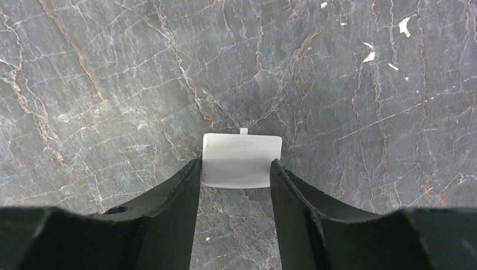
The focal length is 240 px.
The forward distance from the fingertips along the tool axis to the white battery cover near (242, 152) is 6 millimeters.
